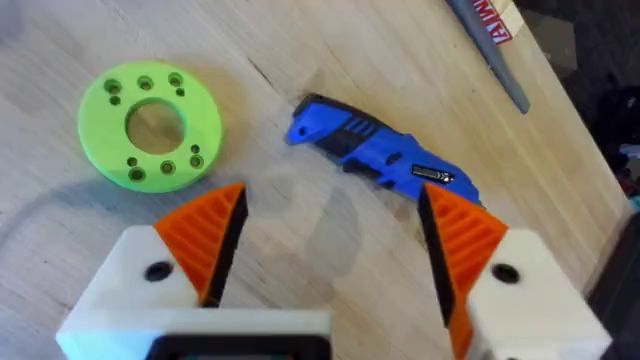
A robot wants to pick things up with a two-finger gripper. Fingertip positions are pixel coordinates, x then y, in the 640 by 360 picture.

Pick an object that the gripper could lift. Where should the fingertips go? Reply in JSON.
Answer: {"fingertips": [[76, 160], [217, 169]]}

